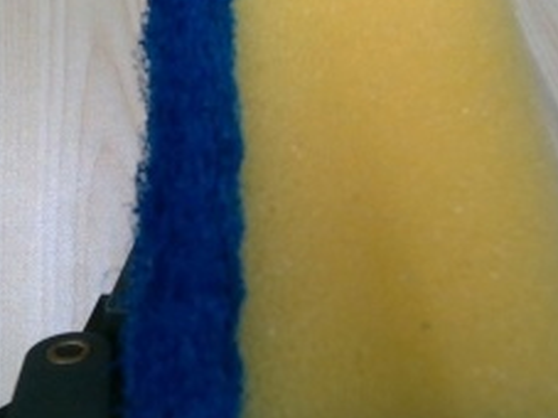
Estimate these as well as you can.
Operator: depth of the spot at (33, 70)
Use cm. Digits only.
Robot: 17.4
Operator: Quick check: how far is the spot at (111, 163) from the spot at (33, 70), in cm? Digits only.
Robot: 4.6
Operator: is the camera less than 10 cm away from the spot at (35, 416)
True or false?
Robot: true
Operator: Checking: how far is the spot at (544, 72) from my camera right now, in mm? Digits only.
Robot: 182
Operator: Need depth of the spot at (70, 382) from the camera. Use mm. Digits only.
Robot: 69
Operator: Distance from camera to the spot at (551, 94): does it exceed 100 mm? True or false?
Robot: true
